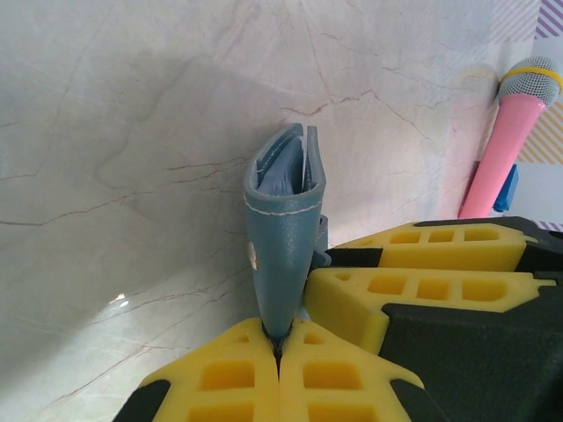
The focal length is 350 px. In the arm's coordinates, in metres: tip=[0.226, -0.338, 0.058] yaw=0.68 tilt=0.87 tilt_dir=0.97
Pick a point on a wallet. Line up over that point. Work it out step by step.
Wallet: pixel (283, 221)
Spot straight below the gripper: (190, 296)
Gap right in the image: about -0.010 m, ignoring height (the point only appears right of the landing spot because of the viewpoint)
Gap up in the image: about 0.038 m
Image right, in the arm's axes = (cos(yaw), sin(yaw)) = (cos(0.68), sin(0.68)) = (0.778, 0.629)
Image up, in the arm's axes = (-sin(yaw), cos(yaw)) = (-0.629, 0.778)
Move = gap right * image right + gap up * image up = -0.010 * (0.778, 0.629) + 0.038 * (-0.629, 0.778) = (-0.032, 0.023) m
Target = tip + move = (0.226, -0.338) + (-0.032, 0.023) = (0.194, -0.315) m
Length of the move = sqrt((-0.032)^2 + 0.023^2) = 0.039 m
Already lined up (within 0.02 m)? 0.039 >= 0.02, so no
